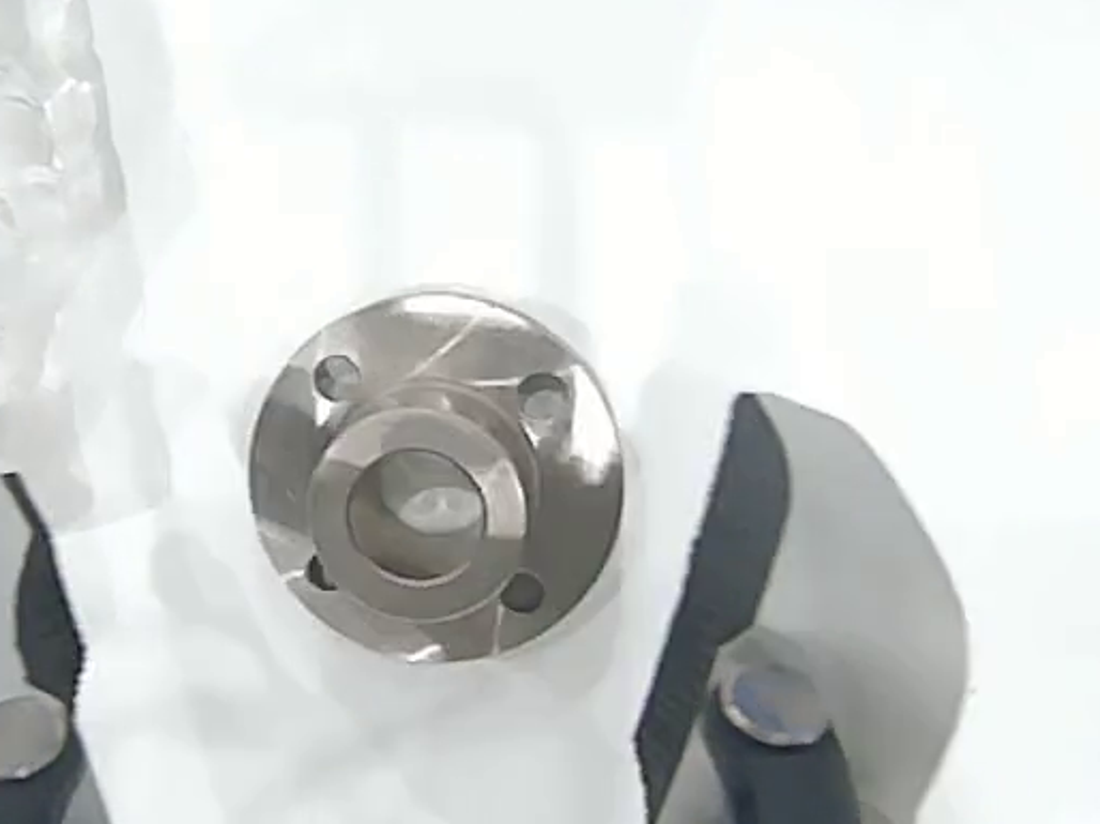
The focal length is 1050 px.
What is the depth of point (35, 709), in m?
0.09
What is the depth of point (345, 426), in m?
0.15
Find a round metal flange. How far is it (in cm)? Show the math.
Position in the image: (435, 454)
Edge pixels: (249, 476), (621, 476)
Size in pixels = 621 − 249 = 372 px
True size ≈ 5.6 cm
Distance = focal length × true size ÷ size in pixels = 1050 × 5.6 ÷ 372 = 15.8 cm
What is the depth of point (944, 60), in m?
0.14
